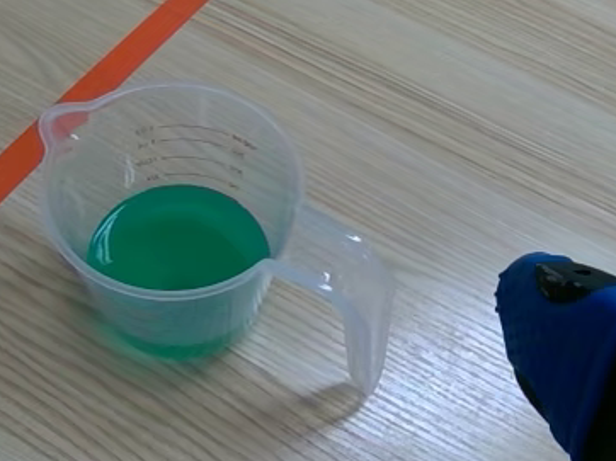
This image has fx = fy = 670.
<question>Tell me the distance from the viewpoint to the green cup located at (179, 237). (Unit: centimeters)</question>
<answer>29.6 centimeters</answer>
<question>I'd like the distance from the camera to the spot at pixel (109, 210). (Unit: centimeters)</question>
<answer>28.8 centimeters</answer>
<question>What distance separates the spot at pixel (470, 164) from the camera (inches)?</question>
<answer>14.6 inches</answer>
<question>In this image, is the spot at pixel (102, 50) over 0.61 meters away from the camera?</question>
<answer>no</answer>
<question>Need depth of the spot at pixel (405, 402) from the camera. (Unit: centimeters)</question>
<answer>29.5 centimeters</answer>
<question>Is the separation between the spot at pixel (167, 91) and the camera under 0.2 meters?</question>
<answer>no</answer>
